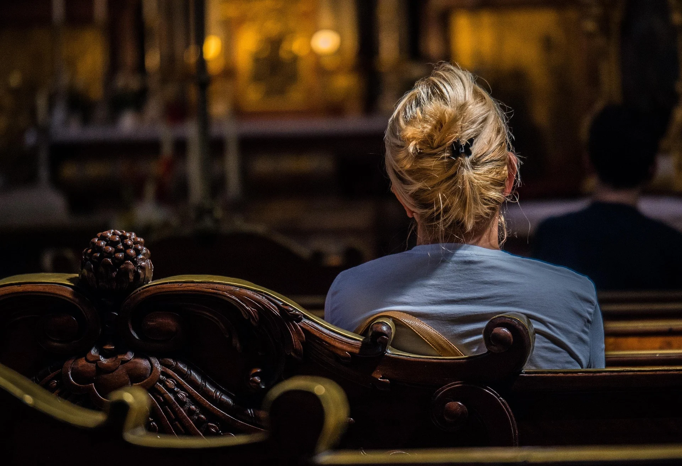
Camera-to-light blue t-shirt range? 5.7 ft
